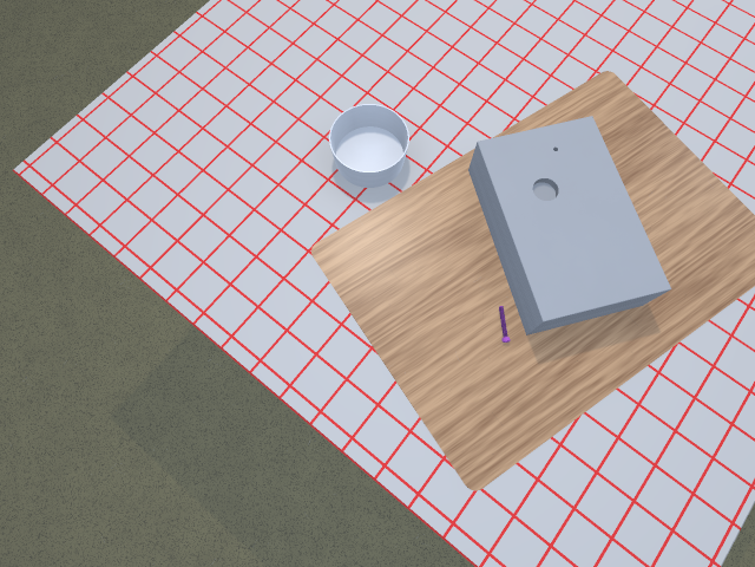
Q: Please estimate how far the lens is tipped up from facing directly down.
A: roughly 19 degrees
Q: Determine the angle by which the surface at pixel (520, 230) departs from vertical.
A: roughly 90 degrees
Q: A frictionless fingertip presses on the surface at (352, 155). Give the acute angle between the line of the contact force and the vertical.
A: roughly 0 degrees
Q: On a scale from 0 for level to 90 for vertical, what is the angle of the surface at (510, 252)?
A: roughly 90 degrees
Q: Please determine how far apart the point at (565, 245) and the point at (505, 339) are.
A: roughly 4.2 inches
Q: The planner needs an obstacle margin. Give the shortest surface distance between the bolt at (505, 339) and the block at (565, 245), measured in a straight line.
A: roughly 0.6 inches
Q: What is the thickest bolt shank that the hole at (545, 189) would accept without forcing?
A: roughly 1.0 inches
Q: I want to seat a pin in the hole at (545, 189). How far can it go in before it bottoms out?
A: roughly 0.3 inches
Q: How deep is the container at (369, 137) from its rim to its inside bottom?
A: roughly 1.4 inches
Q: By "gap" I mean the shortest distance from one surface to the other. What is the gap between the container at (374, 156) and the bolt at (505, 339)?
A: roughly 7.1 inches
